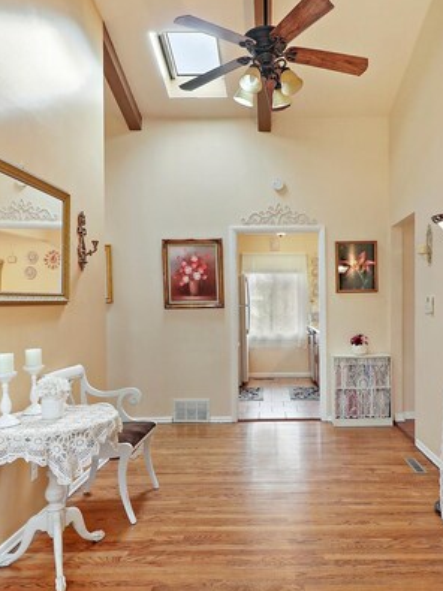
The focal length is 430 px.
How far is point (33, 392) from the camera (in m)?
2.354
